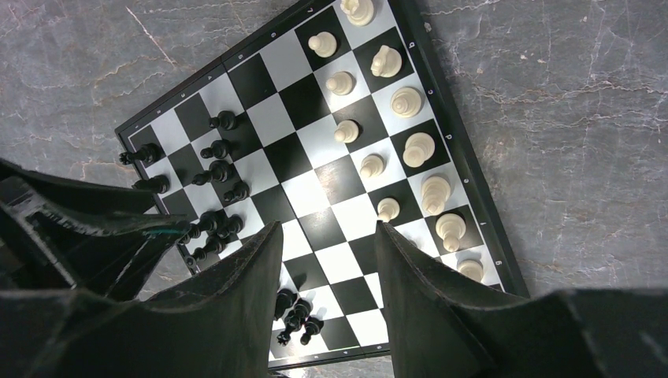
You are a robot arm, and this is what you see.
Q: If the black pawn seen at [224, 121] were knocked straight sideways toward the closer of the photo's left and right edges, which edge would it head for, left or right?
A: left
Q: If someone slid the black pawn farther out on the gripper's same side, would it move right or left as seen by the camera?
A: left
